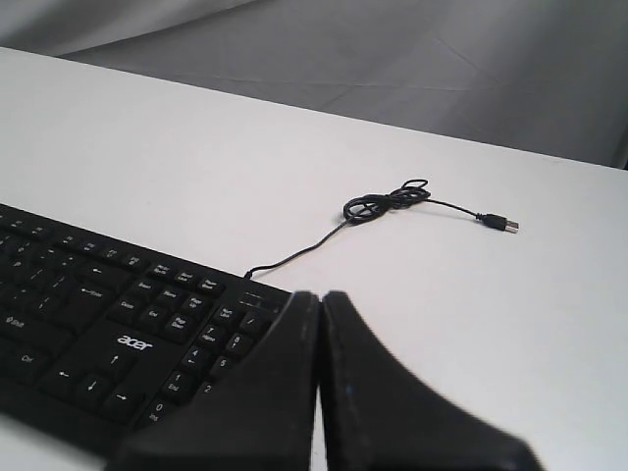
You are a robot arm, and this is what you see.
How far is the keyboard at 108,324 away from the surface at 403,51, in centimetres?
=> 87.2
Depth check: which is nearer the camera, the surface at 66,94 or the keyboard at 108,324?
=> keyboard at 108,324
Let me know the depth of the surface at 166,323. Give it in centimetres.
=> 31.3
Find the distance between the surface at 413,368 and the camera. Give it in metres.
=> 0.331
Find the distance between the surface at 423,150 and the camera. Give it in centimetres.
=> 61.2
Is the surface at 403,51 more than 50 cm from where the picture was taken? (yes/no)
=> yes
